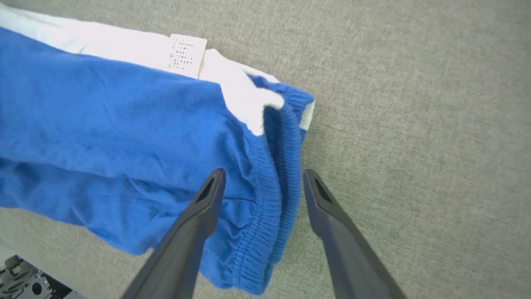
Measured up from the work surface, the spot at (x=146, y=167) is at 0.016 metres.
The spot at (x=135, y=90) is 0.023 metres above the work surface.
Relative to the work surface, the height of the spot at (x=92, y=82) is 0.021 metres.
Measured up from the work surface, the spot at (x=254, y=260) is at 0.032 metres.
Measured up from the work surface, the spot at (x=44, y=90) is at 0.017 metres.
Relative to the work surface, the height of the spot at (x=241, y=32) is 0.000 metres.
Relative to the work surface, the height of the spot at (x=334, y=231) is 0.063 metres.
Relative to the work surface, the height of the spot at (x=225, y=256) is 0.025 metres.
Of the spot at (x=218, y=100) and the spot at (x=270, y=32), the spot at (x=218, y=100) is higher.
